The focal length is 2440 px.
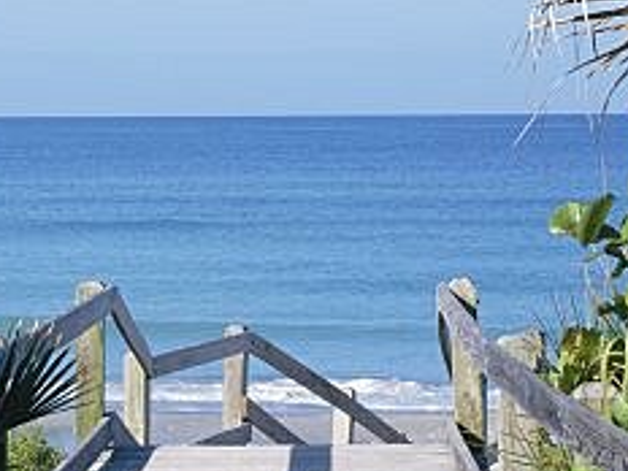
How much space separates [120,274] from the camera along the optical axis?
181 feet

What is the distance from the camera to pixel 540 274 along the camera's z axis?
52077 millimetres

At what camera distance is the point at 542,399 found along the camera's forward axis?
23.4 feet

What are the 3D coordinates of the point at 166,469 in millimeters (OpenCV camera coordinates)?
(-711, 1132, 11773)

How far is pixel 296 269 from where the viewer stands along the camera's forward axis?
54541mm

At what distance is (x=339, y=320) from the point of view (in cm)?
4578

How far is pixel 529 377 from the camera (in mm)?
7465

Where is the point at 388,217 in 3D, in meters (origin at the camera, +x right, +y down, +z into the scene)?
(1.95, -0.46, 65.76)

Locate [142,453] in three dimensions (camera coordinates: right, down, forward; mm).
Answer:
(-877, 1116, 12454)

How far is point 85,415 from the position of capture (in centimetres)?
1257

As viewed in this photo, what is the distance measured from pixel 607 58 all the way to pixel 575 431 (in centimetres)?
107

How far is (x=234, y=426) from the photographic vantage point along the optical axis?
16.0 m

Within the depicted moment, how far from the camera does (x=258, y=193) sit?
74.7 m
